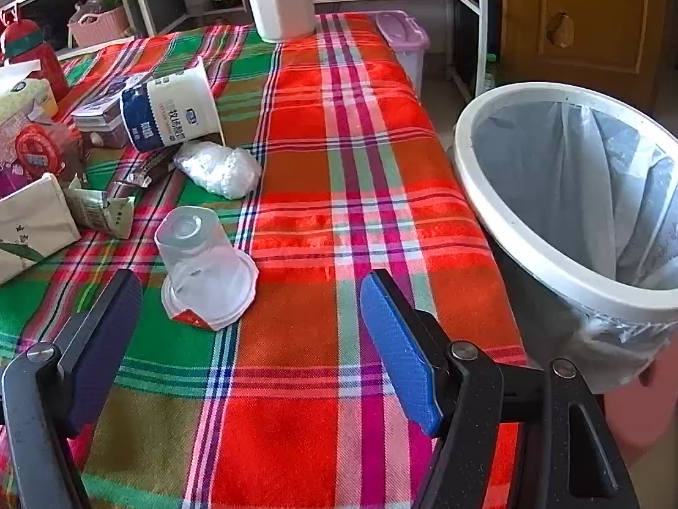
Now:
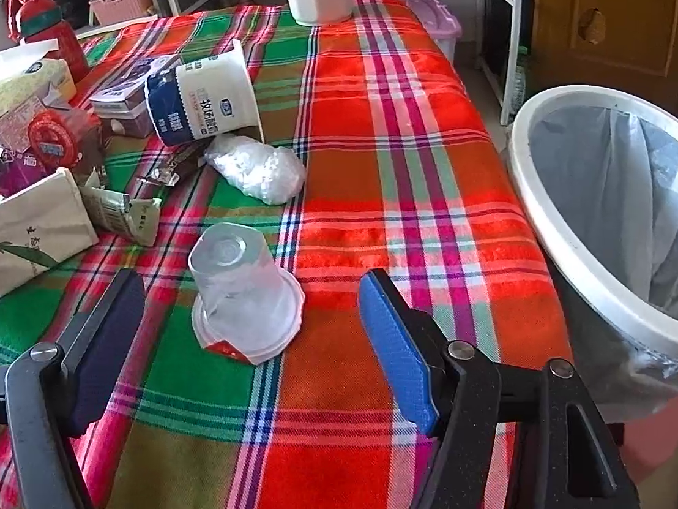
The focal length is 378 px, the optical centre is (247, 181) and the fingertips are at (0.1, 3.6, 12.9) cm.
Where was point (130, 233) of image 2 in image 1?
[108, 227]
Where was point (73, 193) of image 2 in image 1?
[57, 196]
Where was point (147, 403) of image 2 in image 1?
[123, 369]
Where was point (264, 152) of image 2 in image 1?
[223, 153]
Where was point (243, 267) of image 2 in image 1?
[203, 247]
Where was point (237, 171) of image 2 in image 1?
[201, 171]
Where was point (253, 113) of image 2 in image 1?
[215, 121]
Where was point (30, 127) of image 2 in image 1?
[17, 140]
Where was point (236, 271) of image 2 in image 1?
[197, 251]
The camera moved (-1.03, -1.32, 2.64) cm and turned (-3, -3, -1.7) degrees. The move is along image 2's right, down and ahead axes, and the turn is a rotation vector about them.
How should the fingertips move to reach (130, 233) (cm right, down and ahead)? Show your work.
In image 1: (108, 227)
Lens distortion: small
Without the rotation = (108, 227) rotated by (3, 3, 1.7) degrees = (130, 203)
Disparity in y = 203 − 233 = -30 px
Pixels from centre = 203 − 181 = 22 px
Depth = (focal length × move down − pixels from centre × move ahead) ÷ disparity = (378 × (-1.32) − 22 × 2.64) ÷ (-30) = (-498.96 − 58.08) ÷ (-30) = -557.04 ÷ (-30) = 18.6 cm
Right of the camera ≈ -6.0 cm
Down from the camera ≈ 2.7 cm
Offset = (right, down, depth) − fingertips = (-6.0, 2.7, 18.6) − (0.1, 3.6, 12.9) = (-6.1, -0.9, 5.7) cm
Between the fingers? no
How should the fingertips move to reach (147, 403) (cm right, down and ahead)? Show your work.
In image 1: (123, 369)
Lens distortion: too large to triangulate
Depth ≈ 12.2 cm
Right of the camera ≈ -3.8 cm
Down from the camera ≈ 8.5 cm
Offset = (right, down, depth) − fingertips = (-3.8, 8.5, 12.2) − (0.1, 3.6, 12.9) = (-3.9, 4.9, -0.7) cm
Between the fingers? no
